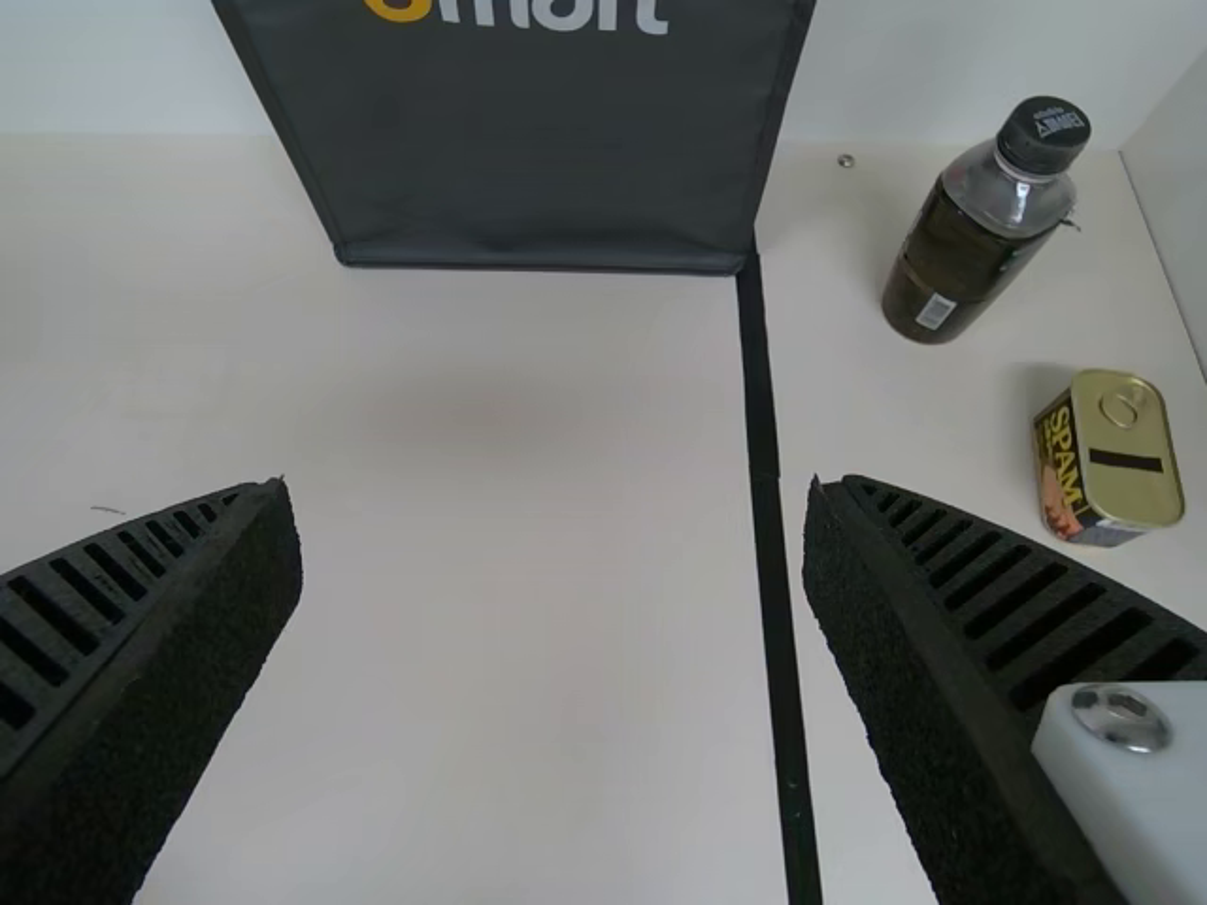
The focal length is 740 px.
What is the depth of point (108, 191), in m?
0.57
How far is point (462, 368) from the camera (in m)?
0.51
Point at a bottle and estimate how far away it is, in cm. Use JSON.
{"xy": [981, 225], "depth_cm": 42.1}
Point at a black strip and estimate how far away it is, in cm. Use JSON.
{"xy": [772, 547], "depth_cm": 45.4}
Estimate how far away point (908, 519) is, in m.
0.10
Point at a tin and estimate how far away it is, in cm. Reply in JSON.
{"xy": [1111, 459], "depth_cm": 43.1}
